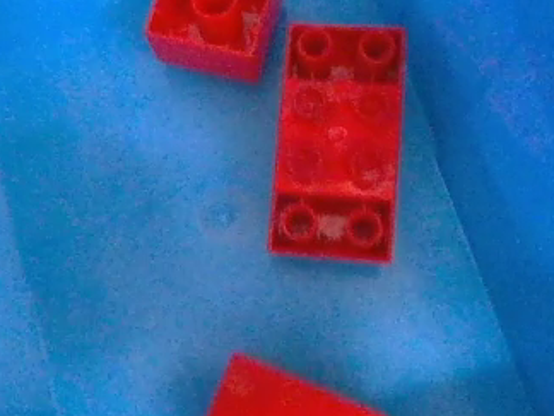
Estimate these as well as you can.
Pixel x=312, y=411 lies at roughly 15.0 cm from the camera.
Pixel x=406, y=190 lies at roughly 19.3 cm from the camera.
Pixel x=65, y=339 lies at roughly 18.9 cm from the camera.
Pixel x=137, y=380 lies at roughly 18.6 cm from the camera.
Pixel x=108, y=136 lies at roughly 20.0 cm from the camera.
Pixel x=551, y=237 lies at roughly 13.9 cm from the camera.
